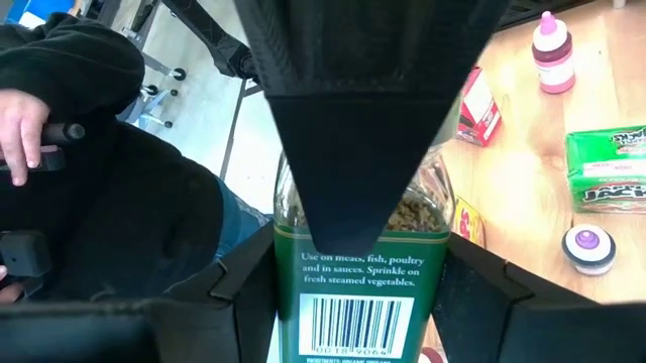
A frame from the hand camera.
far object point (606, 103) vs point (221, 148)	point (221, 148)
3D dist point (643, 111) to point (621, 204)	122 mm
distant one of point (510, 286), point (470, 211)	point (470, 211)
